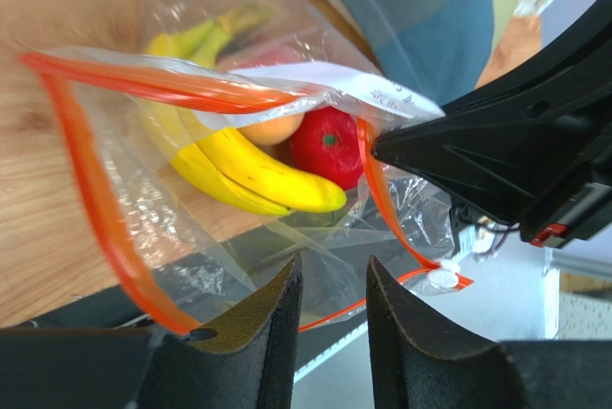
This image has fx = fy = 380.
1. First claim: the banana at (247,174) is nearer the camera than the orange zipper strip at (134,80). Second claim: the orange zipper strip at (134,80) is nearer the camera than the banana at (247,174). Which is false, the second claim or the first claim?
The first claim.
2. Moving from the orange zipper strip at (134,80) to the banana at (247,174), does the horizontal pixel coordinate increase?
Yes.
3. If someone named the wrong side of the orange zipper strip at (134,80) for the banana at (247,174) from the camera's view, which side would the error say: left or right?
Left.
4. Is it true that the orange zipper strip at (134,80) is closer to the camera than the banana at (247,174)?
Yes.
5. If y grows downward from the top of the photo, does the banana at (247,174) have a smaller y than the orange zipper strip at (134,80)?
No.
